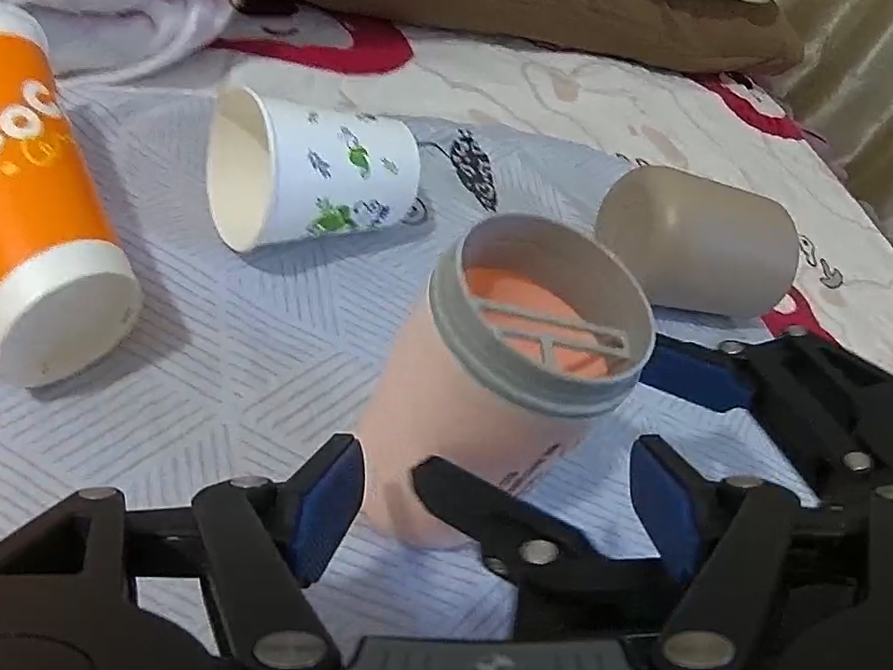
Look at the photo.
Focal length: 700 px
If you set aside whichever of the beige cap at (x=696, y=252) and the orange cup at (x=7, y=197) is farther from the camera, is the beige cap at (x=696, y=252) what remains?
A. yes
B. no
B
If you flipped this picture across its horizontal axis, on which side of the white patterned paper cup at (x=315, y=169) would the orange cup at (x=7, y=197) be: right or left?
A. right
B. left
B
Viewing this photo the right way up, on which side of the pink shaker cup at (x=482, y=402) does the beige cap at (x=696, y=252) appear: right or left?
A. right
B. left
A
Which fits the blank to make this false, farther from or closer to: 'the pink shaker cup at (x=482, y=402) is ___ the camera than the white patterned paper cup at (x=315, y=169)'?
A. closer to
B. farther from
B
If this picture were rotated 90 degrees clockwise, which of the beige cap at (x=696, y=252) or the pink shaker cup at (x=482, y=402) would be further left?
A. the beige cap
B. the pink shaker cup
B
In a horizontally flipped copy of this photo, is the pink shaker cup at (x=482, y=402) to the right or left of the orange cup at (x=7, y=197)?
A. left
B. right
A
